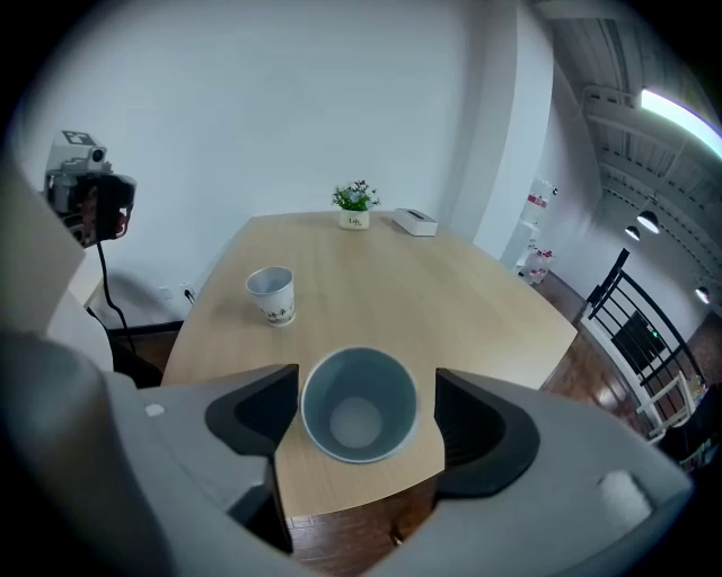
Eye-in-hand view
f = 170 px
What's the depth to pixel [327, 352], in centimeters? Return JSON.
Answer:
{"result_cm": 26.3}
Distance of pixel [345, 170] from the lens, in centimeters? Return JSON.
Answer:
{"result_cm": 77.6}
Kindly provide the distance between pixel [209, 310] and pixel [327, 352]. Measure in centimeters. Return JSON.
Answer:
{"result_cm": 28.3}
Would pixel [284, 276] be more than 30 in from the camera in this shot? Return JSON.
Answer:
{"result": false}
